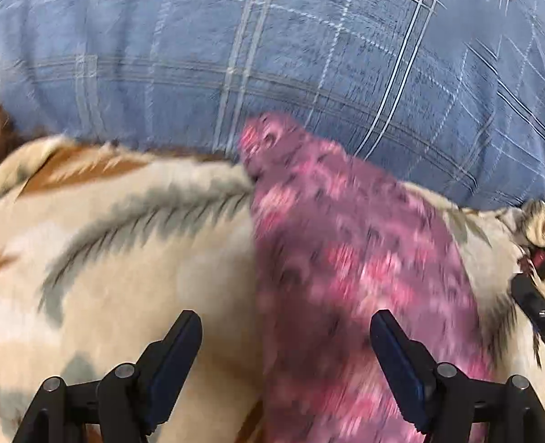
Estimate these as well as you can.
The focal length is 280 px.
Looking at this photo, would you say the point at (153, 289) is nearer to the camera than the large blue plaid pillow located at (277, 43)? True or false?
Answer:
true
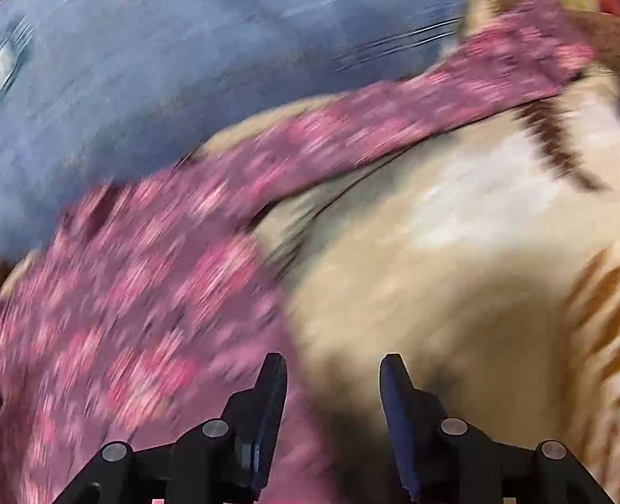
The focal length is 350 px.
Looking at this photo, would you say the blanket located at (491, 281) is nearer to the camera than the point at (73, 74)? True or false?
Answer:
true
